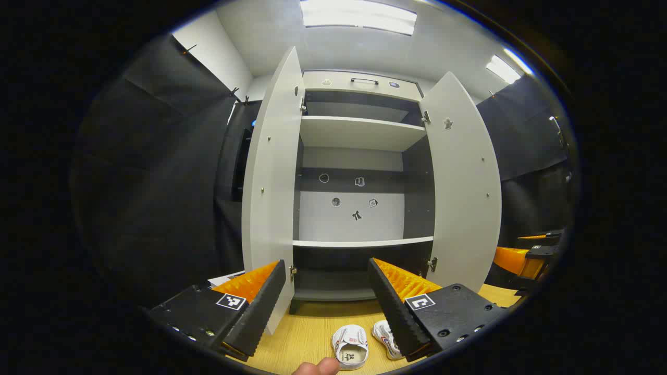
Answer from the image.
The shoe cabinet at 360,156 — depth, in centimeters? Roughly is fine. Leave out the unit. 69
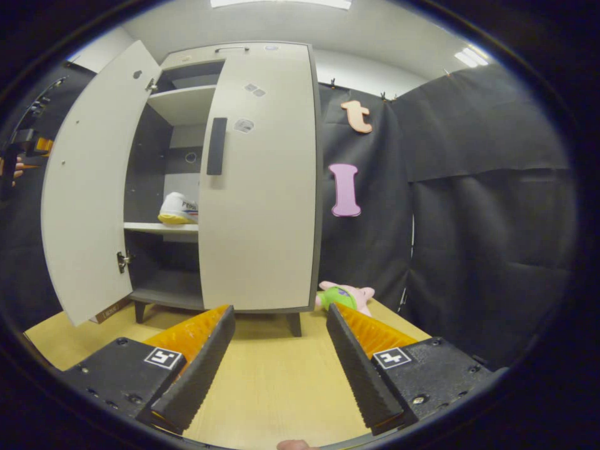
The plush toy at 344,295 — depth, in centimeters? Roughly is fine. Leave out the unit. 52
